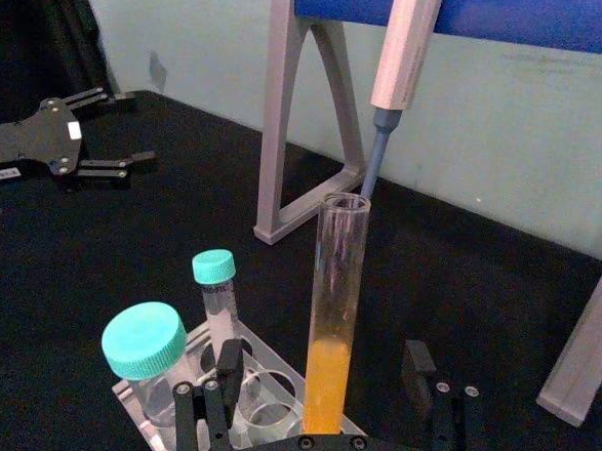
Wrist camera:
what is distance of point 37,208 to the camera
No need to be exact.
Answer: Roughly 483 millimetres from the viewpoint.
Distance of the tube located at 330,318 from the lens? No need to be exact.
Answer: I'd say 159 millimetres.
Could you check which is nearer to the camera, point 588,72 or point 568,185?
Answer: Point 588,72 is nearer the lens.
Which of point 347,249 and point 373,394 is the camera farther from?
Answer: The farther one is point 373,394.
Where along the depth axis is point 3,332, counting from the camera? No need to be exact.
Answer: The depth is 337 millimetres.
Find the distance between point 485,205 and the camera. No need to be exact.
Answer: About 418 millimetres from the camera.
